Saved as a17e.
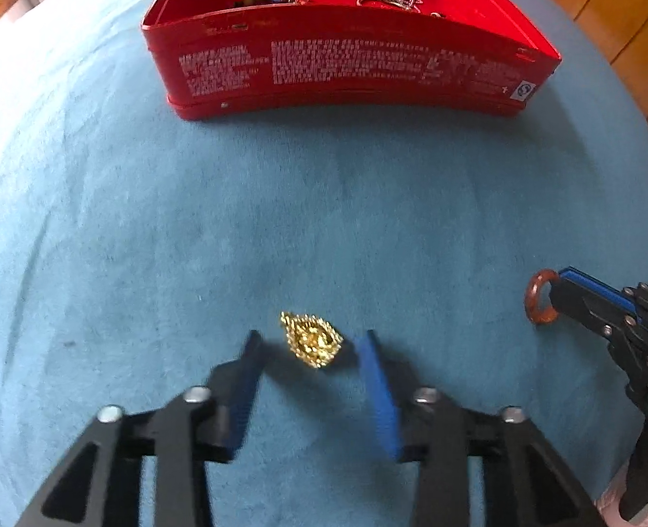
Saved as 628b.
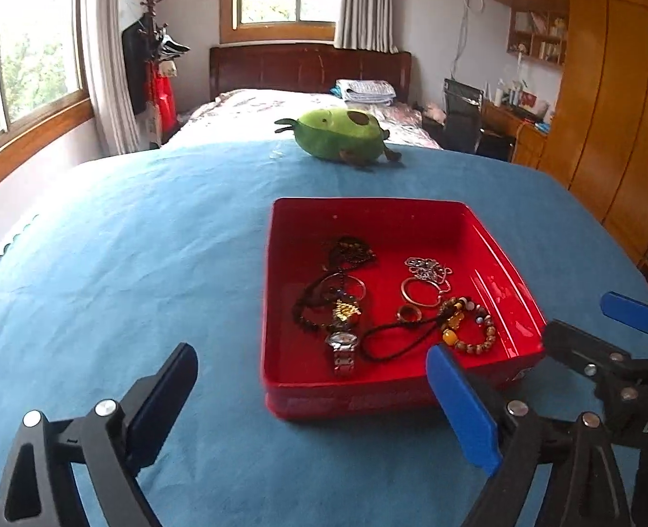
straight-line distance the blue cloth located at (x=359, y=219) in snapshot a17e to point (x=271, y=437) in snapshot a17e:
10.6cm
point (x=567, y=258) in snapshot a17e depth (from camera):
14.9cm
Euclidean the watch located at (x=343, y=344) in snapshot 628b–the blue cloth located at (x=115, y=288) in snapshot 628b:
28.1cm
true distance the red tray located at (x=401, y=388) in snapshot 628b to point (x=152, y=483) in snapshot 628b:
20.9cm
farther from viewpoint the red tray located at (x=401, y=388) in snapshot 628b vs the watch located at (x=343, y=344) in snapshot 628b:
the watch
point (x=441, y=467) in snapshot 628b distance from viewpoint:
18.9cm
